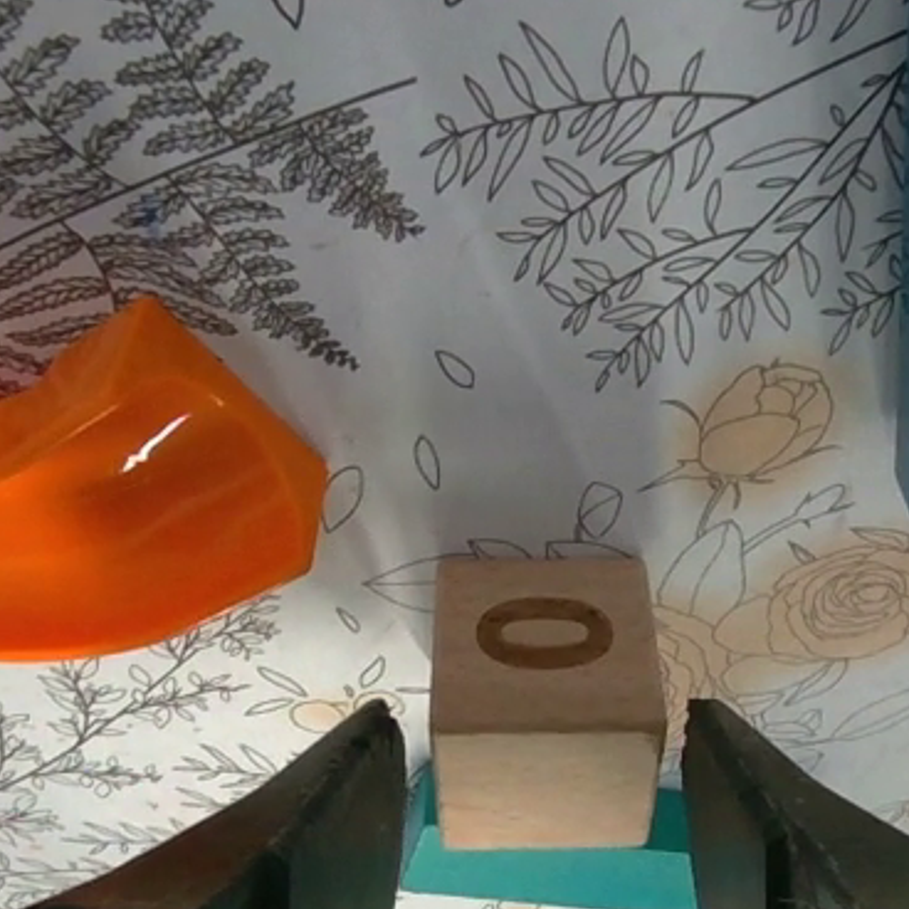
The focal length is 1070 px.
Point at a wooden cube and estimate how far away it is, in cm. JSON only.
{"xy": [549, 717], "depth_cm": 13.6}
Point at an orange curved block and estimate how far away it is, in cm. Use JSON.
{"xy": [33, 527], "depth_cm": 12.9}
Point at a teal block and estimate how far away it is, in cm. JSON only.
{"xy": [613, 878], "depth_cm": 19.8}
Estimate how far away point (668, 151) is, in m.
0.11
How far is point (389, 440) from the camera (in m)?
0.14
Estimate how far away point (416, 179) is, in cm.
11.1
